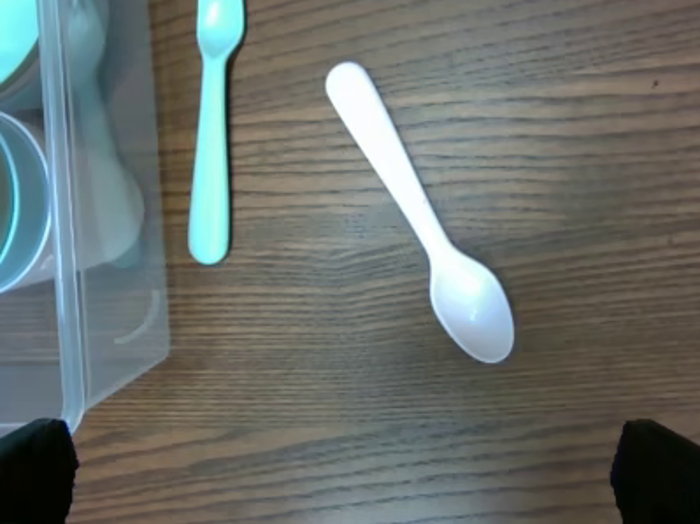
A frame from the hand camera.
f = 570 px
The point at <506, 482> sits 11.1in from the camera.
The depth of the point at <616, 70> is 10.2in.
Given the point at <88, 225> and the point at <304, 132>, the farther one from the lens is the point at <304, 132>.
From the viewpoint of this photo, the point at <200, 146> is 11.4in away.
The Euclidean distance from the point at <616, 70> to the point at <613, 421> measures 6.4in.
